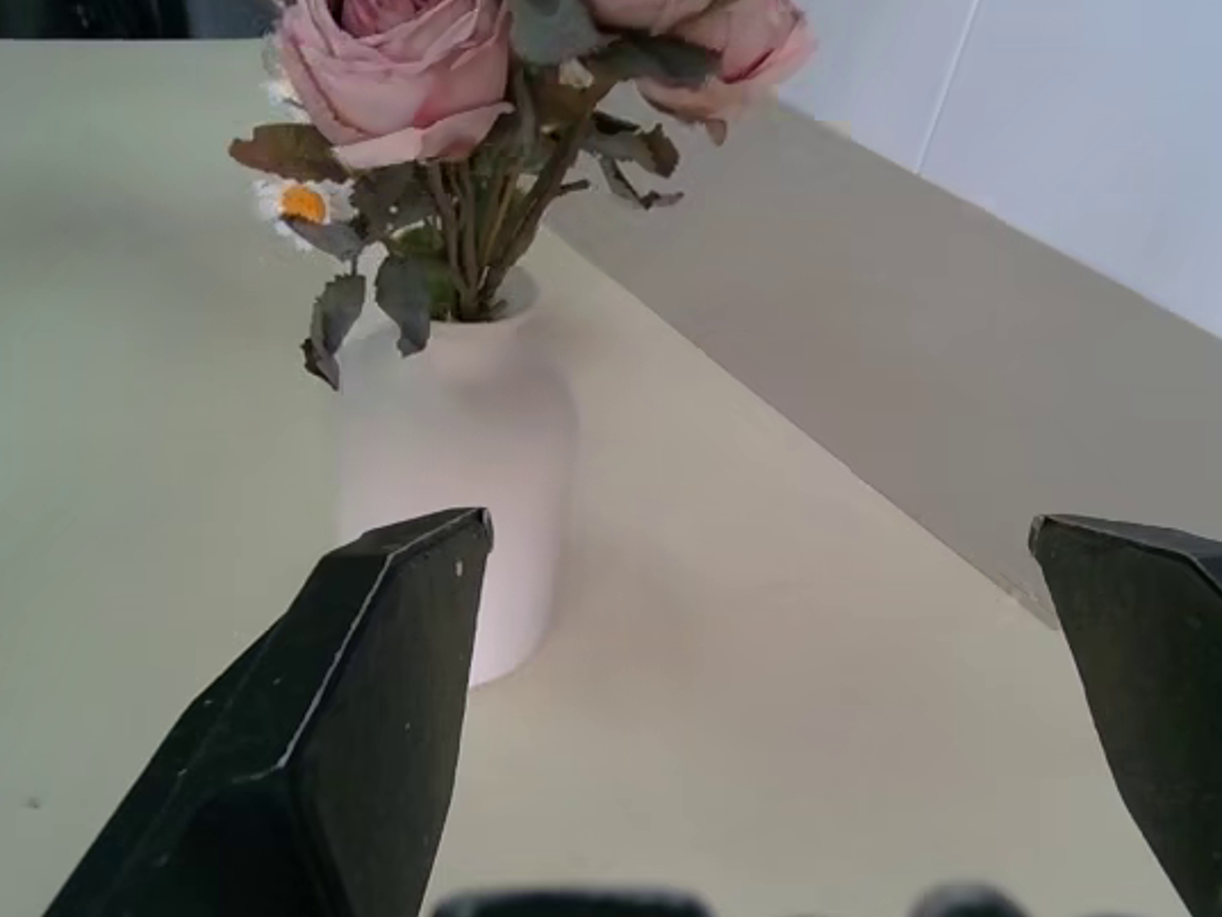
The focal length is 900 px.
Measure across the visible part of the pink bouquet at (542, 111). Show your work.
True size: about 12.6 cm
Edge pixels: (230, 149), (777, 83)
Size in pixels = sqrt((777 - 230)^2 + (149 - 83)^2) = 551 px
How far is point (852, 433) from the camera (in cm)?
49.7
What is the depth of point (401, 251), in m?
0.232
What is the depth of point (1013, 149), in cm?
72.4
